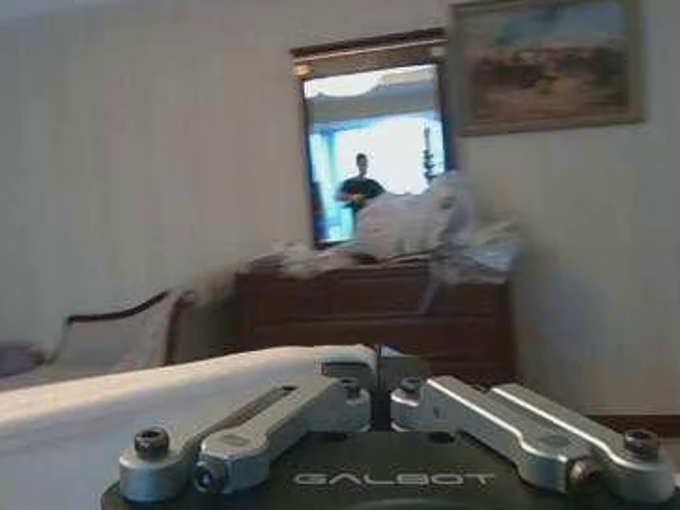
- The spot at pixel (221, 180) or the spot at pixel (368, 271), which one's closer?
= spot at pixel (368, 271)
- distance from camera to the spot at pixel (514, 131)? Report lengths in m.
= 3.30
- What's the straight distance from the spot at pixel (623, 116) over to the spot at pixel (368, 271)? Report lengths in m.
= 1.31
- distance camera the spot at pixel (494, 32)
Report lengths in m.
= 3.27
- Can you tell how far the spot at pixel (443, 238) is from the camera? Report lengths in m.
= 2.92
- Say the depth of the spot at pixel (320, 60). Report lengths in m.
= 3.43
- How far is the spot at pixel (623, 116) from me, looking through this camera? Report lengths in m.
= 3.17
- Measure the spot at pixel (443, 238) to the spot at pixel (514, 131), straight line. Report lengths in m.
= 0.73
